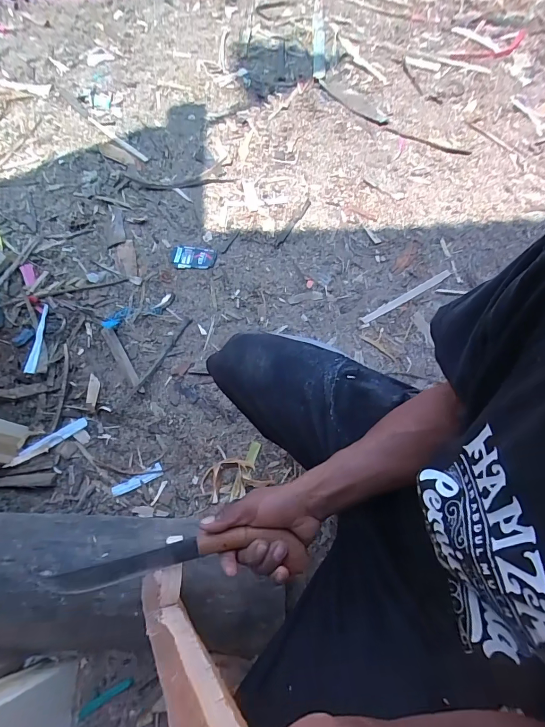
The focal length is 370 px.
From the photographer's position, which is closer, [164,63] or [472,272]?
[472,272]

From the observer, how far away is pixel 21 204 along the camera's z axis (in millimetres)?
1036

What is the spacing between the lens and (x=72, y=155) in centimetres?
114.5

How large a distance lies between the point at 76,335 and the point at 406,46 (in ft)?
4.73

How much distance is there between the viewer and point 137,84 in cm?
126.6

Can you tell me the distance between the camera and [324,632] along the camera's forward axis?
443 millimetres

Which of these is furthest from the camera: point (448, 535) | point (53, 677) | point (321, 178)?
point (321, 178)

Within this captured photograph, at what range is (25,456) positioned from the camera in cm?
77.4

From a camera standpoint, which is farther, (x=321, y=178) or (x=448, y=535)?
(x=321, y=178)

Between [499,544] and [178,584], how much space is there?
1.121ft

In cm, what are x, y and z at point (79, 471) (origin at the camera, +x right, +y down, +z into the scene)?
(-39.7, 22.1, 75.5)

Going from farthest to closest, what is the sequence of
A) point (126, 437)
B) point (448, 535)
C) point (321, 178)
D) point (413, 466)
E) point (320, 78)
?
point (320, 78), point (321, 178), point (126, 437), point (413, 466), point (448, 535)

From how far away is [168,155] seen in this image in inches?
44.40

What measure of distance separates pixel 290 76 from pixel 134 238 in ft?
2.57

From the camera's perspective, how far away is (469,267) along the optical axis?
0.96m

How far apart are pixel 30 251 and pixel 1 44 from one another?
3.847 feet

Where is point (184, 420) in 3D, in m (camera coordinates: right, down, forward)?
(-0.190, 0.124, 0.799)

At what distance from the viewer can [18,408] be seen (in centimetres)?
80.4

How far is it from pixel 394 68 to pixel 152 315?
3.856 feet

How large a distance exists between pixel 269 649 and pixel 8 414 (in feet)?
2.31

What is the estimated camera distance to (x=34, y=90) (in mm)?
1306

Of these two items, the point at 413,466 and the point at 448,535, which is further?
the point at 413,466

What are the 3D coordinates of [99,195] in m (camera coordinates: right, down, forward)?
(-0.497, -0.482, 1.055)
